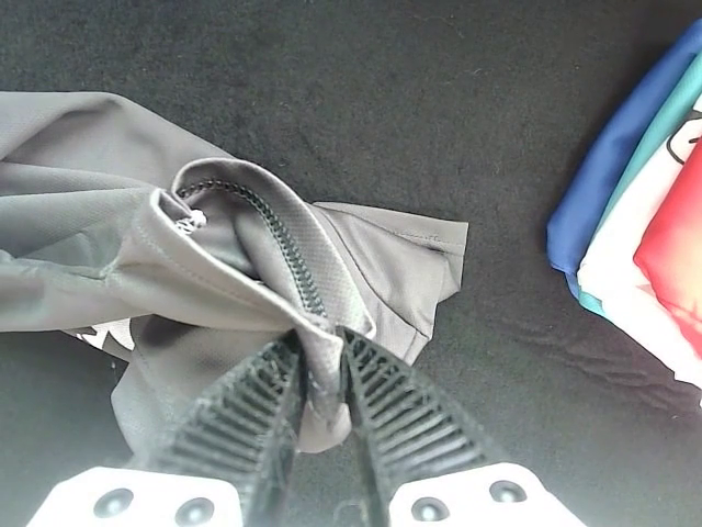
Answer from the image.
more distant: the spot at [442, 31] or the spot at [362, 337] ... The spot at [442, 31].
camera-nearest of the spot at [465, 399] and the spot at [281, 447] ... The spot at [281, 447].
distance camera to the spot at [440, 166] ... 27.8cm.
the spot at [589, 491] camera range ... 29.3cm.
the spot at [407, 328] distance to camera ... 27.3cm.
